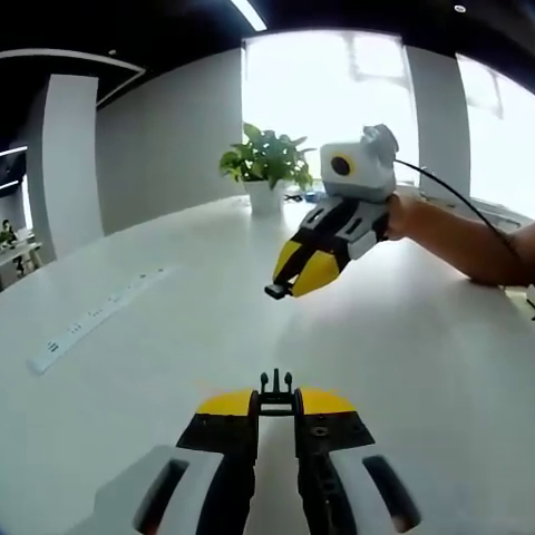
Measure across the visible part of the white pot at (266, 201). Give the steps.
Actual size ≈ 12.4 cm
Edges: (250, 199), (282, 196)
Size in pixels = √((282 - 250)² + (199 - 196)²) = 32 px
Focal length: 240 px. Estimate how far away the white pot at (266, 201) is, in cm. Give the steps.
Depth = focal length × actual size / size in pixels = 240 × 12.4 / 32 = 93.0 cm
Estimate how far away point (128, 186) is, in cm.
250.6
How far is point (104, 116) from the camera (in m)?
2.095
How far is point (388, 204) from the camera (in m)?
0.218
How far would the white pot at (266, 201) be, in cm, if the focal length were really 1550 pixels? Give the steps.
Depth = focal length × actual size / size in pixels = 1550 × 12.4 / 32 = 600.6 cm
